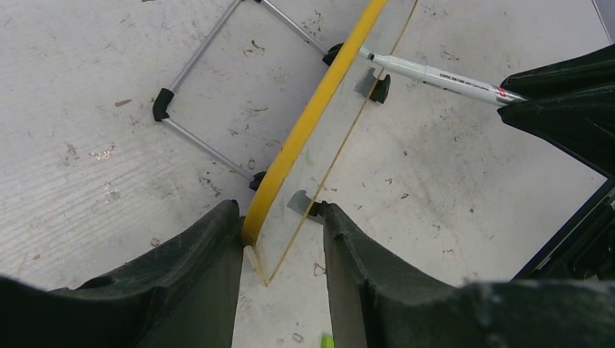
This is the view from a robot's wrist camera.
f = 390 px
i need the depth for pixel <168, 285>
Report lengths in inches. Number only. 2.8
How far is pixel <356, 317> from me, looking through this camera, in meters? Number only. 0.062
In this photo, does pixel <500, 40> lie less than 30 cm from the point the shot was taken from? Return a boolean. False
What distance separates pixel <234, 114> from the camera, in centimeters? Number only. 33.5
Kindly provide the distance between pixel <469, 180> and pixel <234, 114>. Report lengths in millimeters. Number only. 280
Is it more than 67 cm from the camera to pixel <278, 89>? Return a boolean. False
